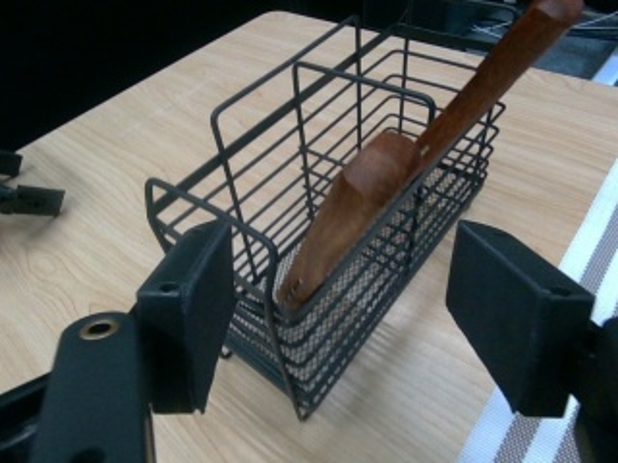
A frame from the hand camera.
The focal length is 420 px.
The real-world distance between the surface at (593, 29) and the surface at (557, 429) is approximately 78 inches.
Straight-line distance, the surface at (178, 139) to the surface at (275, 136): 4 inches.
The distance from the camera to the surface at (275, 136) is 17 inches.
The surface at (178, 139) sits 17 inches from the camera.
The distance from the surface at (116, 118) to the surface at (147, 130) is 2 inches.
